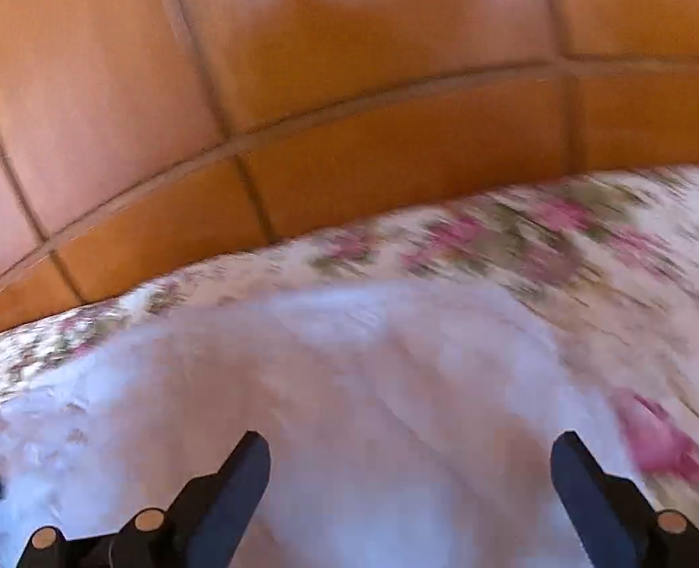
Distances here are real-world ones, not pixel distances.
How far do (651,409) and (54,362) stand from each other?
0.730m

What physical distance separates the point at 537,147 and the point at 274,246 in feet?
1.156

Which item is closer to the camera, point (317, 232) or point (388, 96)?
point (388, 96)

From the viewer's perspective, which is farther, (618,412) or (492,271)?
(492,271)

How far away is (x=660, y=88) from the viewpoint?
1.228 feet

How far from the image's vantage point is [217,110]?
0.458 meters

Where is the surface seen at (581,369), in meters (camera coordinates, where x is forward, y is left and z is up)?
(0.223, -0.144, -0.052)

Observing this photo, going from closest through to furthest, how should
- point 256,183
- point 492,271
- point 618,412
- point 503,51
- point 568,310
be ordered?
1. point 618,412
2. point 568,310
3. point 492,271
4. point 503,51
5. point 256,183

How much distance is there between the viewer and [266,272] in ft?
1.515

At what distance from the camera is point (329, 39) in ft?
1.334

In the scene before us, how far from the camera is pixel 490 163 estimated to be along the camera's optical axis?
47.0cm

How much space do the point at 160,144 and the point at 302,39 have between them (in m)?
0.226

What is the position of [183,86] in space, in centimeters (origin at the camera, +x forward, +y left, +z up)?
(44.0, 21.3, 24.8)

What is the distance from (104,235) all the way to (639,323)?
680 mm

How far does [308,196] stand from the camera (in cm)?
51.4

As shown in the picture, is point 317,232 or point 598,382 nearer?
point 598,382

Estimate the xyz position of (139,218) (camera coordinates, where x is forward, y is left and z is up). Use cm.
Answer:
(54.3, 31.0, 10.1)

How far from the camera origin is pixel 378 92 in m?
0.438

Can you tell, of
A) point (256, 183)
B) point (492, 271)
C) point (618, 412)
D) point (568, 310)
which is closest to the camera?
point (618, 412)

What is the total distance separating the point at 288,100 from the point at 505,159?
27.1 cm

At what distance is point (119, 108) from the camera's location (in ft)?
1.481

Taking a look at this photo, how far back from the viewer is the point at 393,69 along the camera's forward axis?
421mm

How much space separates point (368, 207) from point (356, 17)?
0.787 ft
